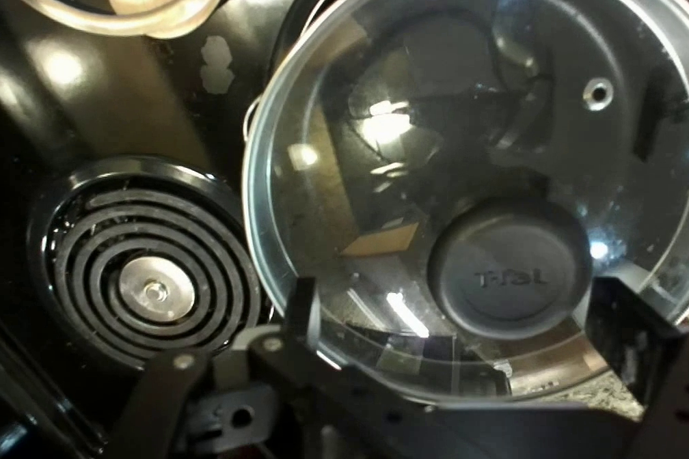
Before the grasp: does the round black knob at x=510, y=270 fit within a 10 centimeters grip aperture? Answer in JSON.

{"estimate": true}

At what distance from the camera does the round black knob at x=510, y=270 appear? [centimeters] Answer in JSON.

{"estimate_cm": 16.4}

